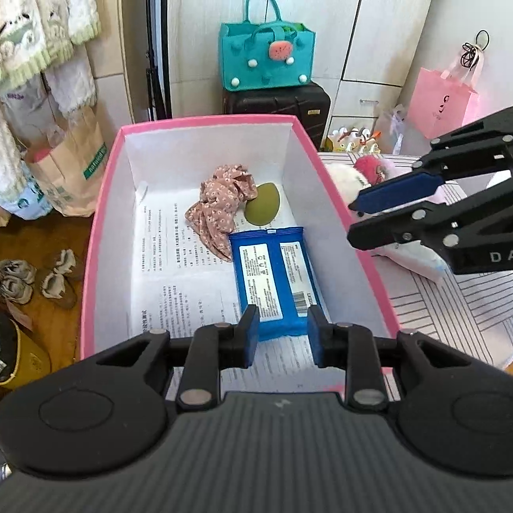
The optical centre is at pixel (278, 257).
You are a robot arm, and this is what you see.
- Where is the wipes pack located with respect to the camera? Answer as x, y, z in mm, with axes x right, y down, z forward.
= -7, 27, 288
